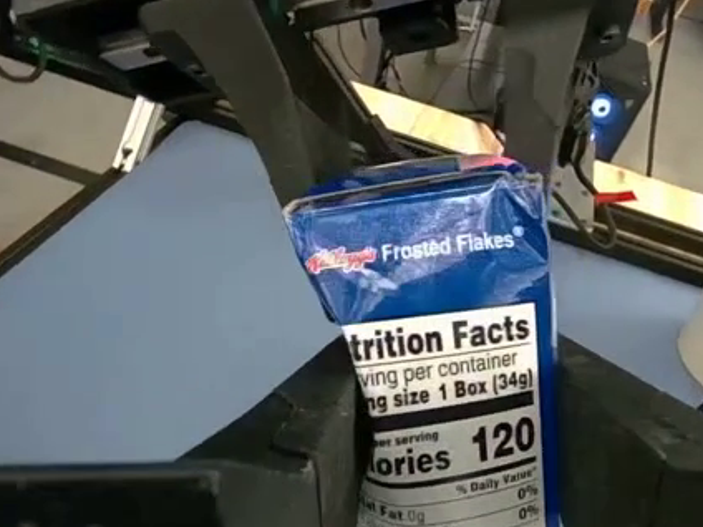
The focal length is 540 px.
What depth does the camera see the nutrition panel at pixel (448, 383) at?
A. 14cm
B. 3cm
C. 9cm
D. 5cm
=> C
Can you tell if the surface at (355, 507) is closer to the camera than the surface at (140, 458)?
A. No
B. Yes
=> B
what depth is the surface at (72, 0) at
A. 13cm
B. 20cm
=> A
